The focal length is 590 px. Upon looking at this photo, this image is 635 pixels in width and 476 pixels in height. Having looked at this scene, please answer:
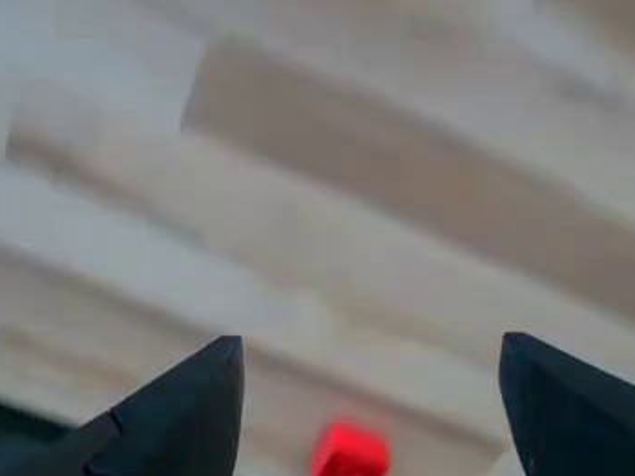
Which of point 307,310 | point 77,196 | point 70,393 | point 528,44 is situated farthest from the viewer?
point 70,393

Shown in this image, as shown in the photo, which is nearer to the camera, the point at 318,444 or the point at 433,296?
the point at 433,296

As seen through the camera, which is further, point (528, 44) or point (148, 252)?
point (148, 252)

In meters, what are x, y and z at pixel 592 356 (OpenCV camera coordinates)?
(0.136, 0.059, 0.288)

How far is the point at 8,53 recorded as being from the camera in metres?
0.23

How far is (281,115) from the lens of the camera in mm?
239

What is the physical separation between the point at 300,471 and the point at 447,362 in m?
0.11

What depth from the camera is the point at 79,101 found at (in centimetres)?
23.9

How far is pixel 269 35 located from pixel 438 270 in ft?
0.41

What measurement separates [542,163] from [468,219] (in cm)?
3.8

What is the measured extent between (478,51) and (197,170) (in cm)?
12.2

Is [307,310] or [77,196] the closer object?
[77,196]

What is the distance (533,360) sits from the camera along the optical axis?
9.2 centimetres

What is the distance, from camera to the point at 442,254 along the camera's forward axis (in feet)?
0.87

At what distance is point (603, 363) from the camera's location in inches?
11.41

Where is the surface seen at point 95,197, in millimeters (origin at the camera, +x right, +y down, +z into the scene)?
(-96, -17, 258)

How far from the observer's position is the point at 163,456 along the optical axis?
0.07m

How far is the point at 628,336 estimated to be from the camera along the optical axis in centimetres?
28.2

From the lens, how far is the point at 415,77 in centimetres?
23.1

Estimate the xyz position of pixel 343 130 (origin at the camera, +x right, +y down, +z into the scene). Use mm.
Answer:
(11, -43, 241)

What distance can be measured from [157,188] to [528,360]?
19.6cm

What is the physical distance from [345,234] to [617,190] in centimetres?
11.7

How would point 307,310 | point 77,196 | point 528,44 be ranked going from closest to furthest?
point 528,44 → point 77,196 → point 307,310
